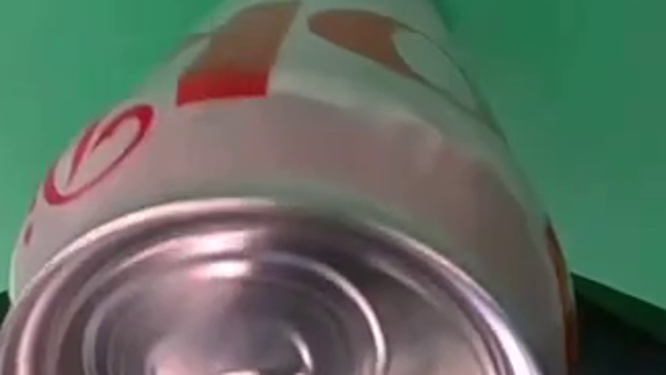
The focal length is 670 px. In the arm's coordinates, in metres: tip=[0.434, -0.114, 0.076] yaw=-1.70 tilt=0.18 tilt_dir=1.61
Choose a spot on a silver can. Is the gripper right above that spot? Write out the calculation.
Silver can: pixel (285, 318)
Where the gripper would land: (310, 295)
Gap right in the picture ≈ 0.001 m
Gap up in the picture ≈ 0.019 m, after correcting for the viewing angle (in raw pixels, the point is below the landing spot)
Picture right, in the arm's axes = (cos(yaw), sin(yaw)) = (cos(-1.70), sin(-1.70)) = (-0.129, -0.992)
Picture up, in the arm's axes = (-sin(yaw), cos(yaw)) = (0.992, -0.129)
Move = gap right × picture right + gap up × picture up = 0.001 × (-0.129, -0.992) + 0.019 × (0.992, -0.129) = (0.019, -0.003) m
Goal = tip + move = (0.434, -0.114) + (0.019, -0.003) = (0.453, -0.117) m
Distance to move = √(0.019² + (-0.003)²) = 0.019 m
Lined up (within 0.02 m)? 0.019 < 0.02, so yes
